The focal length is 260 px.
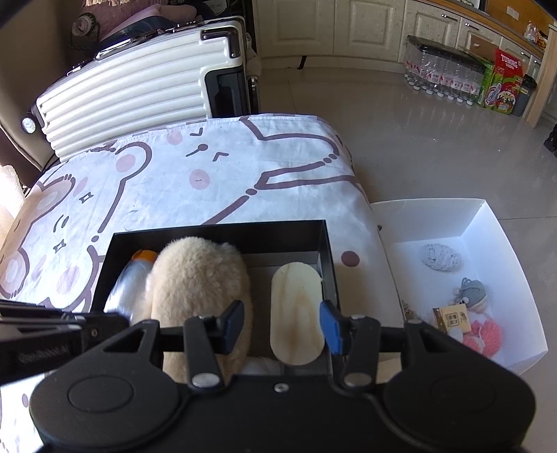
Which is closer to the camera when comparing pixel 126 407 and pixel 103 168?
pixel 126 407

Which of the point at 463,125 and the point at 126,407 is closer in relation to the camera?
the point at 126,407

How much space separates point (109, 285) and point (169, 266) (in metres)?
0.074

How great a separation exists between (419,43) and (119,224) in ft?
4.266

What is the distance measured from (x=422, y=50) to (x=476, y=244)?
0.932 m

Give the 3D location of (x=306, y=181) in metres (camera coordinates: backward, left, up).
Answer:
(-0.331, -0.030, 0.078)

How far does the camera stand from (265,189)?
327 mm

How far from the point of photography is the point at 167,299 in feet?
0.532

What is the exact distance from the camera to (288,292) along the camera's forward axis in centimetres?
21.9

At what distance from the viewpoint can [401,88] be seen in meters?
0.952

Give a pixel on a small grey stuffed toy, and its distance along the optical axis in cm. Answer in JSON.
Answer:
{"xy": [472, 291], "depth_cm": 36.8}

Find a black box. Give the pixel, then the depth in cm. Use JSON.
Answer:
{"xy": [327, 251], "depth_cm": 19.2}

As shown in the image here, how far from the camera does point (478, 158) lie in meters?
0.662

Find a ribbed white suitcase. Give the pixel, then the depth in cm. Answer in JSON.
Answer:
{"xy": [139, 101], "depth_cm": 37.9}

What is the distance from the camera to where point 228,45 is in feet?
1.065

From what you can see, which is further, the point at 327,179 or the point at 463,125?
the point at 463,125

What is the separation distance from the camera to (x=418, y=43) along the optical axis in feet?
2.600

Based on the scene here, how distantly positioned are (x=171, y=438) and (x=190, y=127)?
0.469 m

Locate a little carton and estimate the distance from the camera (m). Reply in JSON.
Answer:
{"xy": [451, 317], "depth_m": 0.355}

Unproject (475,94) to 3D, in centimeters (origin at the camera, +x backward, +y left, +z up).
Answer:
(-86.5, -94.9, 72.8)

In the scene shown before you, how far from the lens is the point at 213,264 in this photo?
191 mm

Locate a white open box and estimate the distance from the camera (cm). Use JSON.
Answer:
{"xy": [501, 244], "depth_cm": 34.3}
